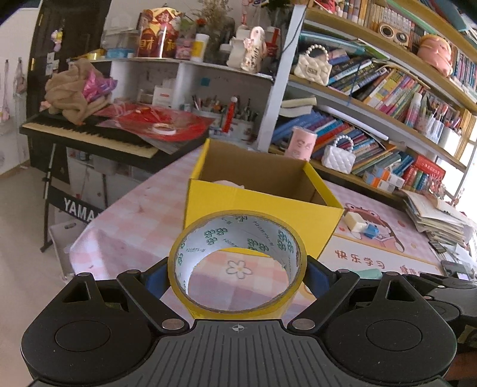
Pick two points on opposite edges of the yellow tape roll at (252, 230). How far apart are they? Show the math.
Physical span ≈ 7.7 cm
Edge pixels: (167, 265), (306, 265)
Span in pixels = 306 − 167 = 139 px
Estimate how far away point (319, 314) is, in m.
0.064
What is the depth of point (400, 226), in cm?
61.9
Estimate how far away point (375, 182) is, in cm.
77.3
